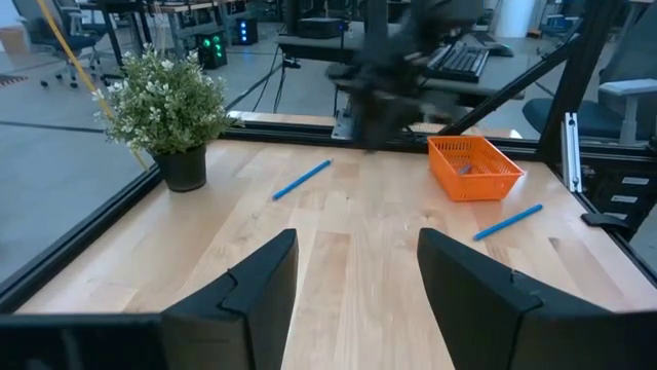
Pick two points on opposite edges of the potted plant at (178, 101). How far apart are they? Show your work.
Physical span ≈ 14.3 cm
Edges: (138, 151), (202, 74)
Span in the image = sqrt((202 - 138)^2 + (151 - 74)^2) = 100 px
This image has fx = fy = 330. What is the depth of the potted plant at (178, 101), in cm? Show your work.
Depth = focal length * physical span / span in the image = 330 * 14.3 / 100 = 47.2 cm
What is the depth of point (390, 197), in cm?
55.6
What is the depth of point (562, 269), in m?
0.42
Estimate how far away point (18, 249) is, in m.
1.65
